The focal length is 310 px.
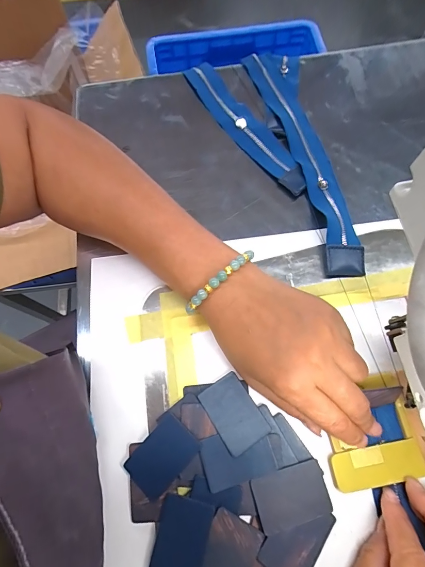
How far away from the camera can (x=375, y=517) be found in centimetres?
21.8

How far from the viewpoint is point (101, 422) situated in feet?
0.797

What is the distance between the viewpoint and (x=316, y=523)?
216mm

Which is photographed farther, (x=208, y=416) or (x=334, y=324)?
(x=208, y=416)

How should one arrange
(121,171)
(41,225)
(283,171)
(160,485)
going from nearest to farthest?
(160,485) → (121,171) → (283,171) → (41,225)

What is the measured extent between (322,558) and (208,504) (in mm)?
83

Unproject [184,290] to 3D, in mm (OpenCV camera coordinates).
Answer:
(-21, 5, 236)

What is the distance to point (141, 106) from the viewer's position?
35.3 centimetres

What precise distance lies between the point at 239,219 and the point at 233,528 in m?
0.246

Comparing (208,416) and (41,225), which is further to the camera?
(41,225)

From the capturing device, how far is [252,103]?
350 millimetres

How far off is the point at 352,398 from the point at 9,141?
314 mm

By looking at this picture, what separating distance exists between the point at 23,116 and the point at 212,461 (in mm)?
307

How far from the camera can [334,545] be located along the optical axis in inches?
8.40

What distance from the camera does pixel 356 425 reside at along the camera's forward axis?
0.700 feet

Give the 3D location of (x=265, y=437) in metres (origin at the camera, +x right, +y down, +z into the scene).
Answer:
(0.039, 0.114, 0.231)

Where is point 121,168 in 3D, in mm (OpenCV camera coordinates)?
(-75, -95, 259)

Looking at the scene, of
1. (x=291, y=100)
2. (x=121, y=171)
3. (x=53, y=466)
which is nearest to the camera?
(x=53, y=466)

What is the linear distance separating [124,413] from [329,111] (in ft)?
1.184

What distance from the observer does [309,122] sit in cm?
34.2

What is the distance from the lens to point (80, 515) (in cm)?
18.1

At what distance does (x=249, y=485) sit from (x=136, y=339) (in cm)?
14.0

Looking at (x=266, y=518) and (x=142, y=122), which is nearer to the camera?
(x=266, y=518)
